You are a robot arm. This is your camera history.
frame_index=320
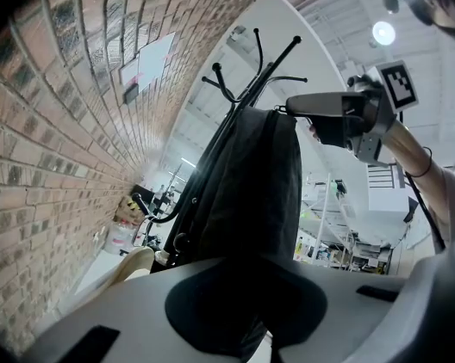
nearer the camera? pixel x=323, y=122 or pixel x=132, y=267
pixel x=323, y=122
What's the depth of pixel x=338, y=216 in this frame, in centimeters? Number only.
179.5
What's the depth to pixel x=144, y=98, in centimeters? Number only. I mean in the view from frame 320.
67.2
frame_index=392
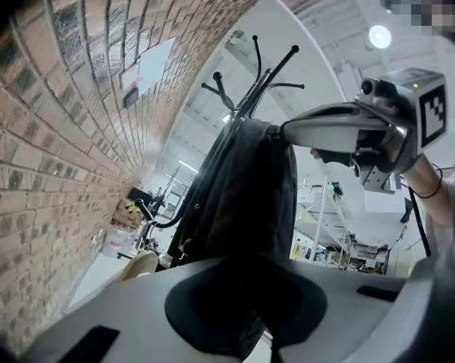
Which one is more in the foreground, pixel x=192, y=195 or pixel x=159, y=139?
pixel x=192, y=195
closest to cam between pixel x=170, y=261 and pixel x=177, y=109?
pixel x=170, y=261
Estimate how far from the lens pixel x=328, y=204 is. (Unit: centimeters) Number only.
147.6
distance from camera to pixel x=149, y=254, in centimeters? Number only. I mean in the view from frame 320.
23.0
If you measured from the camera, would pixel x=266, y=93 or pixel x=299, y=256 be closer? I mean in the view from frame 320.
pixel x=299, y=256
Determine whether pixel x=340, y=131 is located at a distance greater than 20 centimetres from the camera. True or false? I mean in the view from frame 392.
false
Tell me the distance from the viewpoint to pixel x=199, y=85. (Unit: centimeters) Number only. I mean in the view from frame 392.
186.0
